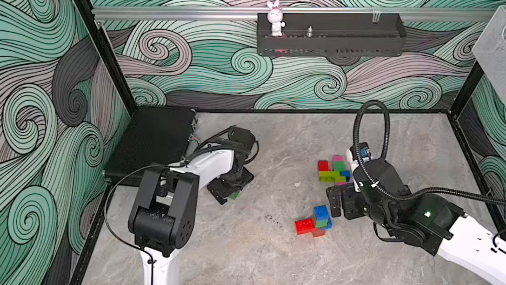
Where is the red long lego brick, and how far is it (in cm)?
(305, 226), 88.6 cm
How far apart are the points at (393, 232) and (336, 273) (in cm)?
38.7
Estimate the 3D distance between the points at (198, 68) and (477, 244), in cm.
94.8
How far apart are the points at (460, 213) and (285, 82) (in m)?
0.79
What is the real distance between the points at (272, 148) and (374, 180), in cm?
61.8
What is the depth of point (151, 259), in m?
0.57
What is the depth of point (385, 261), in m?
0.88
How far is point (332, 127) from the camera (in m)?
1.20
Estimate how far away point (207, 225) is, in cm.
95.1
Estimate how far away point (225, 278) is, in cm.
85.6
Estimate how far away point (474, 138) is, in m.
1.17
